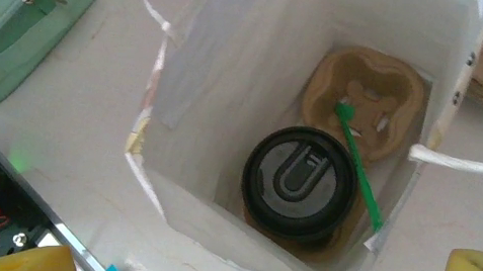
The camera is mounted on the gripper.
Compute the offset of the black round lid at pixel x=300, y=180 from the fingertips (where they meet when closed) in the camera frame, x right, y down, z forward, in mm.

33, 8, 204

